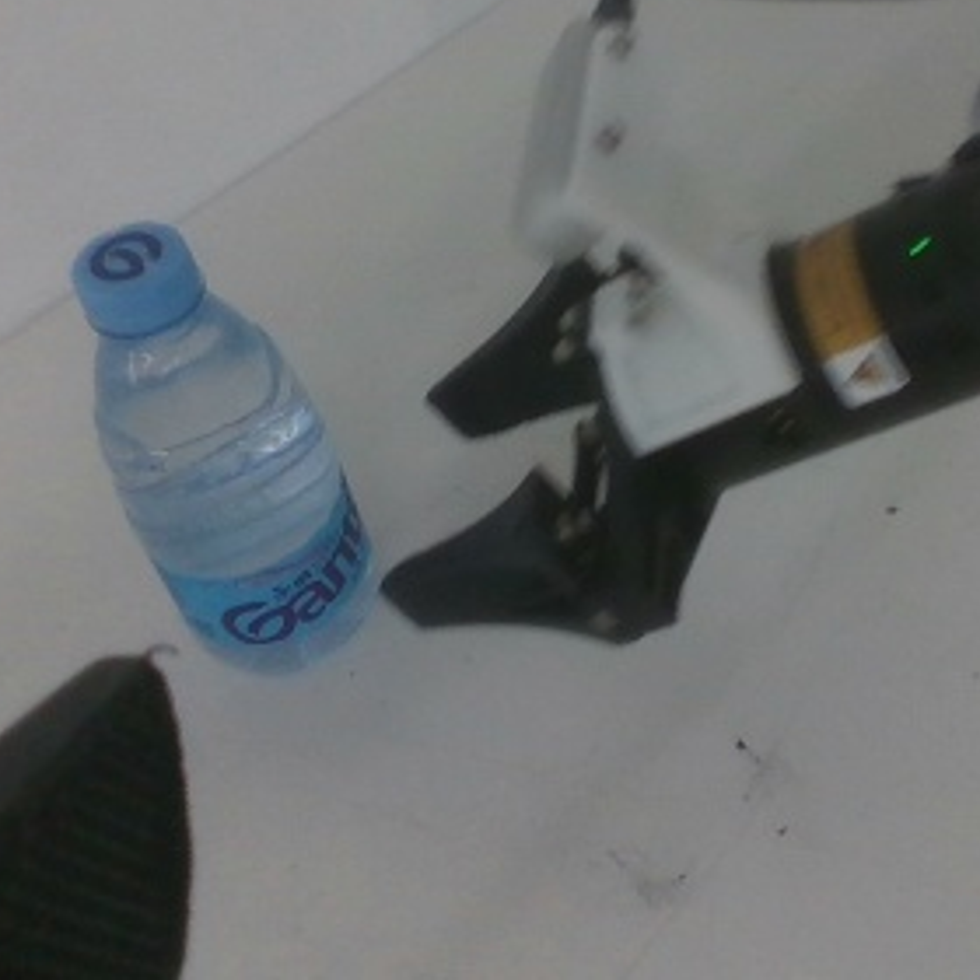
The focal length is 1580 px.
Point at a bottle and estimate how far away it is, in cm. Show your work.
Location: (208, 421)
Edge pixels: (115, 486), (313, 406)
Size in the image = √((313 − 115)² + (486 − 406)²) = 214 px
Actual size ≈ 5.9 cm
Depth = focal length × actual size / size in the image = 1580 × 5.9 / 214 = 43.6 cm
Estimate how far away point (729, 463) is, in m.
0.41
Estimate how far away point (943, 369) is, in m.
0.38
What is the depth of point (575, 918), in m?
0.46
